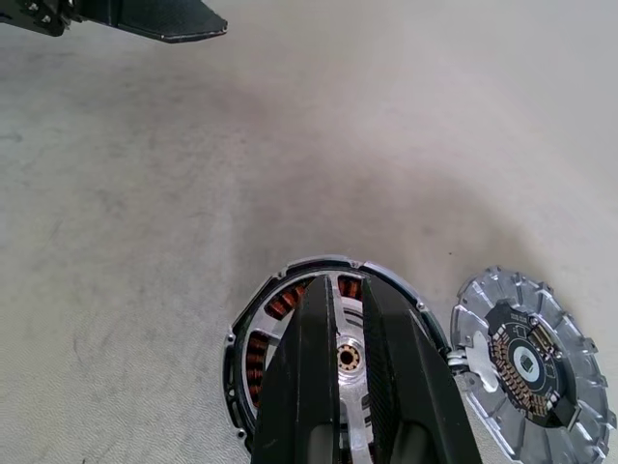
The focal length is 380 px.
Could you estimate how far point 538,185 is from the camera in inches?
9.91

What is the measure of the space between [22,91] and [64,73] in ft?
0.090

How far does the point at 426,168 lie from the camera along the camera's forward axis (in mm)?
247

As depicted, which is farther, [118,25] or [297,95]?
[297,95]

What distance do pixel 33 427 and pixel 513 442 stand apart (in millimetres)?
182

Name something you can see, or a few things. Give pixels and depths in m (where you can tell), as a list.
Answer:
- spoked rotor (345, 361)
- lid (530, 365): 0.169 m
- motor housing (351, 385)

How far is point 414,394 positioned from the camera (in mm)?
65

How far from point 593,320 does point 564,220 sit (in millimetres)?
66

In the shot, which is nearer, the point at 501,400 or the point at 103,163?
the point at 501,400

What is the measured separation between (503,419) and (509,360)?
1.18 inches

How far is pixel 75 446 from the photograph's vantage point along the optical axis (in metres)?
0.141

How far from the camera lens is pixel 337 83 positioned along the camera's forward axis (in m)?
0.284

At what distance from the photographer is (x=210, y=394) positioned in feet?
0.512

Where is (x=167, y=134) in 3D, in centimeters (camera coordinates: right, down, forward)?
(-8.4, -5.8, 23.2)

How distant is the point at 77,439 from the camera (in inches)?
5.58

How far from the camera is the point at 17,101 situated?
0.233m

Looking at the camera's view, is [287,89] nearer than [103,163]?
No

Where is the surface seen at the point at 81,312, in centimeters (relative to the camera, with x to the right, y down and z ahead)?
(-9.9, 3.7, 16.7)
